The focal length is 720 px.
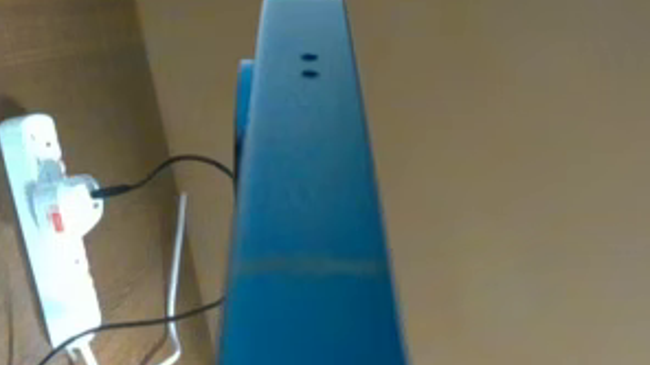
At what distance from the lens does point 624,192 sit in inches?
36.10

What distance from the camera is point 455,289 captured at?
3.204ft

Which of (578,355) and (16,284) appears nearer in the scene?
(16,284)

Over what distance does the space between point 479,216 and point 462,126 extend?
0.400ft

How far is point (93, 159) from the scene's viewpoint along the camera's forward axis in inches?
29.56

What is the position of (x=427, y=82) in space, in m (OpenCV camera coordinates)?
(0.130, -0.128, 0.922)

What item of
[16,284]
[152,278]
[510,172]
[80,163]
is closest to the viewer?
[16,284]

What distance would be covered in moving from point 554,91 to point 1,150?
64.7cm

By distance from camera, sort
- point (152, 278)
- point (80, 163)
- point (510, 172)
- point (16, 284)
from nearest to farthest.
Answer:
point (16, 284) → point (80, 163) → point (152, 278) → point (510, 172)

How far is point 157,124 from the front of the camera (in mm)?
960

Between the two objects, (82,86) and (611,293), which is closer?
(82,86)

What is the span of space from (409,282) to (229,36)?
412mm

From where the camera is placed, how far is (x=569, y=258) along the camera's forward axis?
0.95m

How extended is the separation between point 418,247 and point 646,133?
31.7cm

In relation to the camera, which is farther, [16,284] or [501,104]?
[501,104]

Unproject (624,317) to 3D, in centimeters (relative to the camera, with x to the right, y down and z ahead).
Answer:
(39.3, 17.8, 95.4)

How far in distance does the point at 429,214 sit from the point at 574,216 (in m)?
0.18

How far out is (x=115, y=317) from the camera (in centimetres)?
74.8

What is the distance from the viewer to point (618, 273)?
3.089 ft

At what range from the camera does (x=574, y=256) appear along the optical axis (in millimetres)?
944

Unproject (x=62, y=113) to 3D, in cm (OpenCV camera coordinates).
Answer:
(-26.2, -6.9, 69.9)

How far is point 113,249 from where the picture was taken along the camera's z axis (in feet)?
2.51

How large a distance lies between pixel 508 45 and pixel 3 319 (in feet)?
2.15
